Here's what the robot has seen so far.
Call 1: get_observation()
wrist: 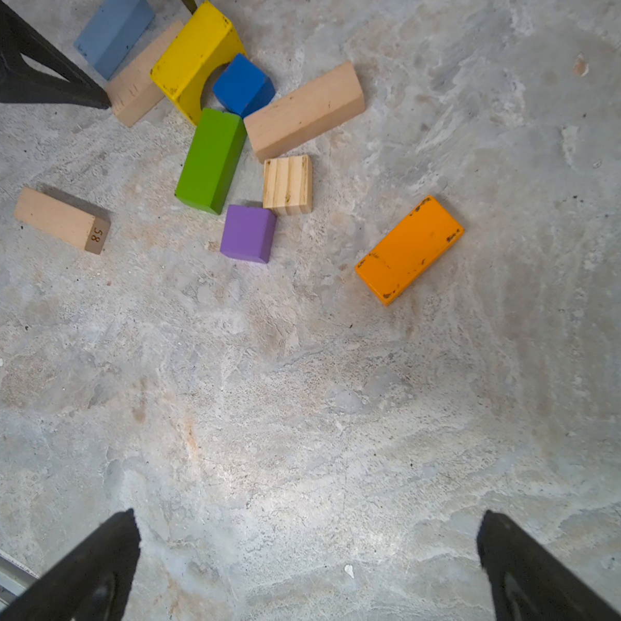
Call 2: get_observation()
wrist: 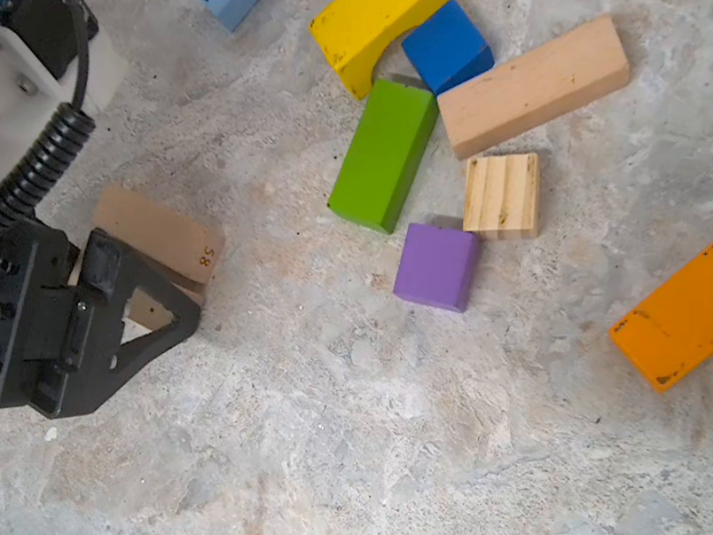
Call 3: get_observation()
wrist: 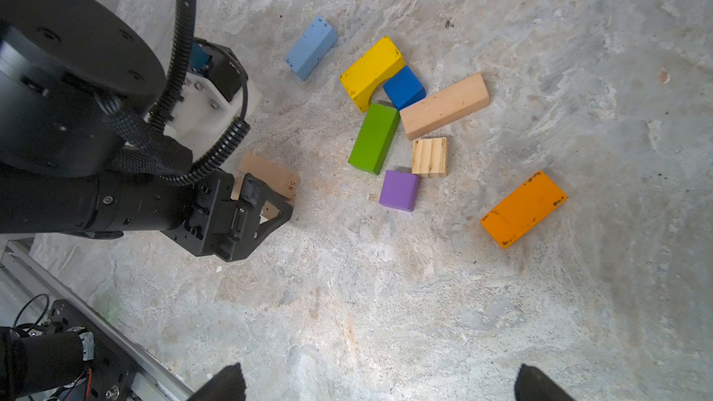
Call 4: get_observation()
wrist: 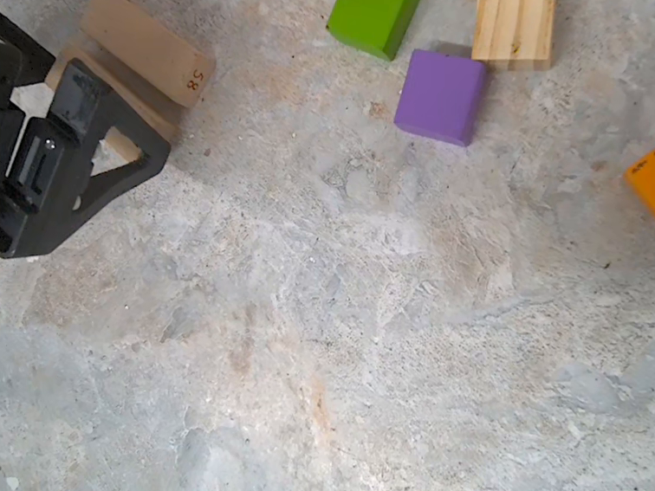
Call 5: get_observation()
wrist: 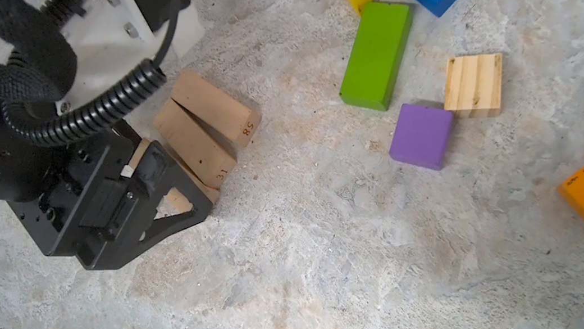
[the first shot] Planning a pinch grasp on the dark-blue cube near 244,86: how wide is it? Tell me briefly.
Probably around 34 millimetres.

